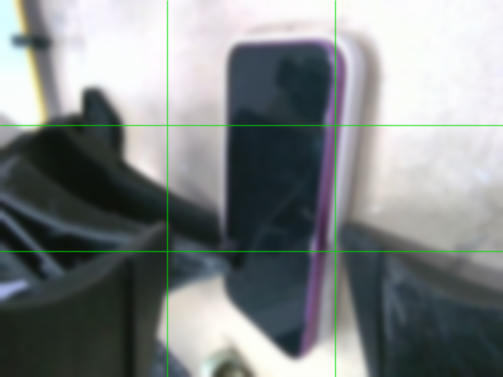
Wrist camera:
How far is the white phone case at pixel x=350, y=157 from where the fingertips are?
2.0in
